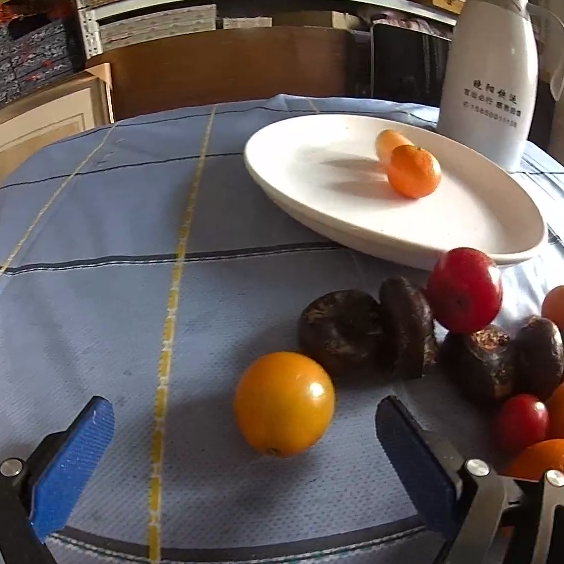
If the yellow-orange fruit located at (283, 403) is struck on the side facing toward the orange mandarin located at (414, 171), which way does it get knocked from the camera's view, left or right? -> Left
If the red fruit located at (465, 290) is going to bump into the yellow-orange fruit located at (283, 403) by moving sideways, it has to move which way in the picture, right or left? -> Left
Relative to the red fruit located at (465, 290), is the camera's pointing error a leftward one? -> Yes
